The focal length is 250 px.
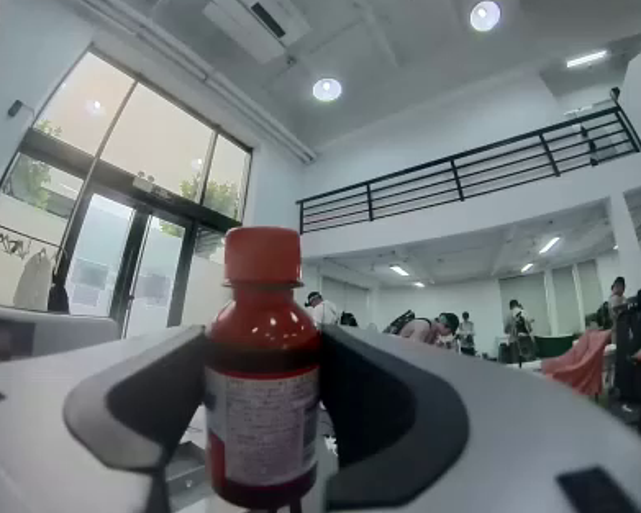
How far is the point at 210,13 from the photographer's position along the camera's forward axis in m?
2.215

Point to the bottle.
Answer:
(264,394)

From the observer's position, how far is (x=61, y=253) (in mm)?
1775

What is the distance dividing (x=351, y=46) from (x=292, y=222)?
367.3 cm

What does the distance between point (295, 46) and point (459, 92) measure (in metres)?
3.129

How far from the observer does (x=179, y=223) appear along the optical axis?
3174mm

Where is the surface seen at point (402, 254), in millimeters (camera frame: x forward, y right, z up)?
(4773, 1543, 6)

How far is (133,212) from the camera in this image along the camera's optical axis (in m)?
2.574

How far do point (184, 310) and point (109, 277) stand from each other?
1144 mm

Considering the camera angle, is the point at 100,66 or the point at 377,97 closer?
the point at 100,66

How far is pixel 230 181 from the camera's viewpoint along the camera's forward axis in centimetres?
408.3

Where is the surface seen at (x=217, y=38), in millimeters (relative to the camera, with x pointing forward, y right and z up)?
(2993, -1641, 3761)

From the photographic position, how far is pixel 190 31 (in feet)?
9.003

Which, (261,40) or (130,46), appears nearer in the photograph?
(130,46)

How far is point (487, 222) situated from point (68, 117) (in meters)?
5.715

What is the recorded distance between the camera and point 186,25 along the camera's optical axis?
260.0 cm

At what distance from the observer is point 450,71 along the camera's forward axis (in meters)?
3.795

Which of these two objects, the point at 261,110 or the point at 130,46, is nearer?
the point at 130,46
